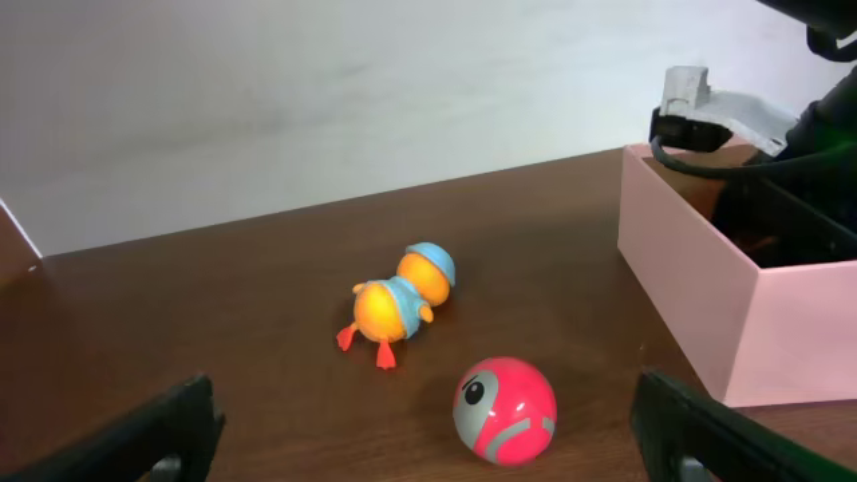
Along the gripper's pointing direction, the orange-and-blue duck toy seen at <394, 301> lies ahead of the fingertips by 21.0 cm.
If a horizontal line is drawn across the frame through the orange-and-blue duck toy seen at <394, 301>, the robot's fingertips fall below it.
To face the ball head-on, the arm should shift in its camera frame down.
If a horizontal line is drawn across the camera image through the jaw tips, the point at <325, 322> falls above it.
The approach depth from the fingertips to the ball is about 9.4 cm.
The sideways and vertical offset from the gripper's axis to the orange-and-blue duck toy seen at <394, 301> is 2.8 cm to the left and 11.7 cm down.
